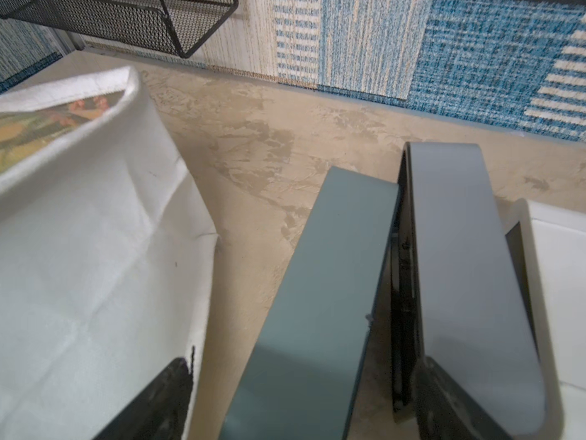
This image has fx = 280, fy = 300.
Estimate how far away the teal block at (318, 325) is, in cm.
11.4
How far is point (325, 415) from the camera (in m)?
0.099
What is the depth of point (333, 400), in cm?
10.1
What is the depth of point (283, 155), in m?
0.326
